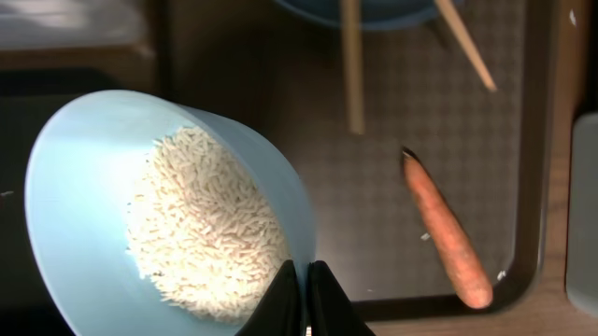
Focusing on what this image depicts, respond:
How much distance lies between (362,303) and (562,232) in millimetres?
184

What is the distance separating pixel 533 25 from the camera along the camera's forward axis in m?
0.236

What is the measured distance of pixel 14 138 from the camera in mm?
220

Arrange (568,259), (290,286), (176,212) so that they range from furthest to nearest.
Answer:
(568,259), (176,212), (290,286)

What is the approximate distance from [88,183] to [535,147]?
0.978 feet

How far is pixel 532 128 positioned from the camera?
0.788 feet

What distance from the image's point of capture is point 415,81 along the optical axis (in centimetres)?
23.7

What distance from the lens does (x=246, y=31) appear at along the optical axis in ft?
0.736

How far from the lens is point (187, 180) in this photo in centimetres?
12.2

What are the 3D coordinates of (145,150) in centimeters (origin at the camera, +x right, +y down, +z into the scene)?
(-6.4, -0.7, 12.4)

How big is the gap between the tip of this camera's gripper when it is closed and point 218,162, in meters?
0.052

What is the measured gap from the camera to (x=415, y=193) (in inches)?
9.03

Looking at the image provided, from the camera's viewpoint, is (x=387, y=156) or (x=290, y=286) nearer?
(x=290, y=286)

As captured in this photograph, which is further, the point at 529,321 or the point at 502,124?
the point at 529,321

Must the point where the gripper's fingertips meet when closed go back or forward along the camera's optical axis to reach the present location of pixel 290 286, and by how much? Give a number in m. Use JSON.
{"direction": "back", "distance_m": 0.020}

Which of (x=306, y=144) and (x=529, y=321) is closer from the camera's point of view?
(x=306, y=144)

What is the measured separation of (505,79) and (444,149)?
74mm

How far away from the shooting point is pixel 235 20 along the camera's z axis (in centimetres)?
22.3

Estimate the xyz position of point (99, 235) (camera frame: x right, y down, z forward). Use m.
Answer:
(-0.086, 0.028, 0.128)

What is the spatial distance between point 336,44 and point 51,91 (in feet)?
0.698

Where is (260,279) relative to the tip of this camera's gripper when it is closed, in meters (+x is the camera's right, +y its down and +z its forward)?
(-0.015, 0.010, 0.024)

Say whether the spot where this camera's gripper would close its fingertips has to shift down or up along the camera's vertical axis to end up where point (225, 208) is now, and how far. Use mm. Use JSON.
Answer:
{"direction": "up", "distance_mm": 18}

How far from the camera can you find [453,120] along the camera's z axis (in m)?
0.241

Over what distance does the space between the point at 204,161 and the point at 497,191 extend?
0.240 meters

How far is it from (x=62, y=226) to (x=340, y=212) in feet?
0.580

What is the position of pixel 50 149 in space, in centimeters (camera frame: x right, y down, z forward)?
(-9.0, -0.7, 10.8)

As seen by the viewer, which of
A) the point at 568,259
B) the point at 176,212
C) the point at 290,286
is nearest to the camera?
the point at 290,286
